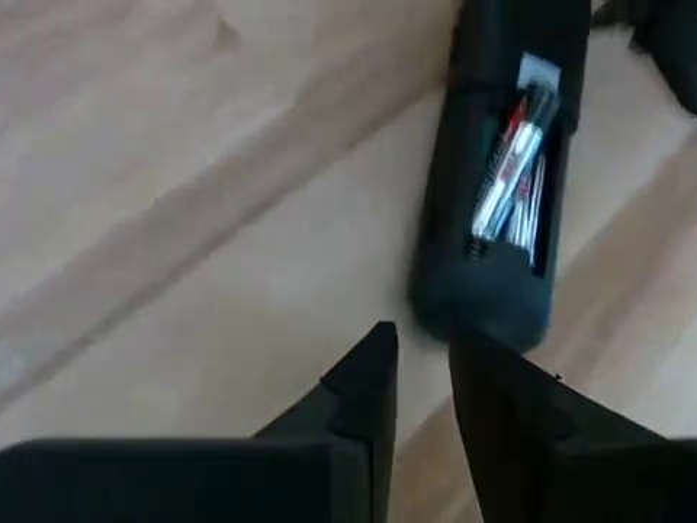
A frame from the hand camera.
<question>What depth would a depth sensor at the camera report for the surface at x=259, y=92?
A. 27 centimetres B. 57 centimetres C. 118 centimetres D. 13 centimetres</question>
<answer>D.</answer>
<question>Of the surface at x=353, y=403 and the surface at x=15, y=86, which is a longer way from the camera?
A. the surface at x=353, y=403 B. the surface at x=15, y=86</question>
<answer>B.</answer>
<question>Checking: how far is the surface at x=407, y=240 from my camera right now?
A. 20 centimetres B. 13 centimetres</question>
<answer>B.</answer>
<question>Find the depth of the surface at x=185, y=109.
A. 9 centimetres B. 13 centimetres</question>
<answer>B.</answer>
